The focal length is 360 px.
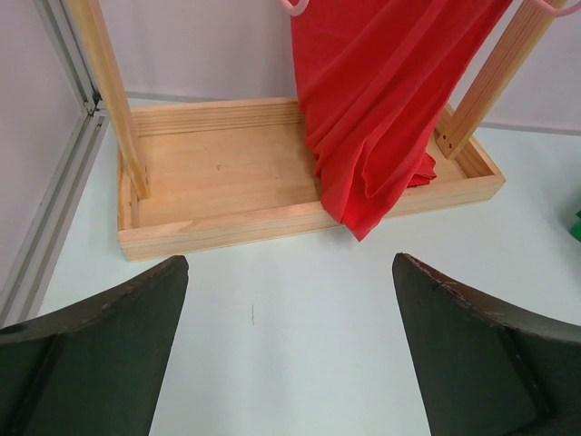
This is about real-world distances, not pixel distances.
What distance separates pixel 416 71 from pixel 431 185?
0.790 ft

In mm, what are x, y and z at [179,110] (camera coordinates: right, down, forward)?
(-178, -172, 552)

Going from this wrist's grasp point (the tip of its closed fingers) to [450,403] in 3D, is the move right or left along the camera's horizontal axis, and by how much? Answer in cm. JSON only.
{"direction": "right", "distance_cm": 4.5}

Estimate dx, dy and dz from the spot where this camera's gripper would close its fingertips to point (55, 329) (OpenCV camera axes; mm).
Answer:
(-49, 5, -75)

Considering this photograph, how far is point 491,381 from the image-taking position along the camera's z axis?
0.252 ft

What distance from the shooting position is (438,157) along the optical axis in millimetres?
635

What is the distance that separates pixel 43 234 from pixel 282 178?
0.35 metres

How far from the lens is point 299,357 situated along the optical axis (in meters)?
0.41

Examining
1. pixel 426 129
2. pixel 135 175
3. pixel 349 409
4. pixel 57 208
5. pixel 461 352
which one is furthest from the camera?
pixel 57 208

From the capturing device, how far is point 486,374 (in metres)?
0.08

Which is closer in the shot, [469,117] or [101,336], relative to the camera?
[101,336]

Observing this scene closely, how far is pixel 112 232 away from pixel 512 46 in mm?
598

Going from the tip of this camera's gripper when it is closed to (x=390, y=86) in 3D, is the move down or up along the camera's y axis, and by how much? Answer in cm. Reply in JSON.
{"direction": "up", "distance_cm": 15.1}

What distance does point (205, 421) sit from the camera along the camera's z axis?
363 mm

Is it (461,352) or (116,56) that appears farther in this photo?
(116,56)

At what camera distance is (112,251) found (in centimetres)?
45.5

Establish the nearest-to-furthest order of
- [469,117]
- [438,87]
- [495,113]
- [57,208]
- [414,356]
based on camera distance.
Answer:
[414,356] < [438,87] < [57,208] < [469,117] < [495,113]

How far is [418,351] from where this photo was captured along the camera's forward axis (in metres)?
0.12

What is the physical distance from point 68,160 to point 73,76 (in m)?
0.15

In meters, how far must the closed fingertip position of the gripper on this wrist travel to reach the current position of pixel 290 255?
0.34

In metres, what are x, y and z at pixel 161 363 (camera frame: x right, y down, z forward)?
(-0.045, 0.048, 0.119)

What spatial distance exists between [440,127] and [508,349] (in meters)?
0.66

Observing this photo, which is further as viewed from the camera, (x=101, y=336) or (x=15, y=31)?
(x=15, y=31)

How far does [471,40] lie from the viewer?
28.2cm

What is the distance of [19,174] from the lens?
1.582 ft

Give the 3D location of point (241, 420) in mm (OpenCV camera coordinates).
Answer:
(-55, 208, 368)

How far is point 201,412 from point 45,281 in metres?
0.25
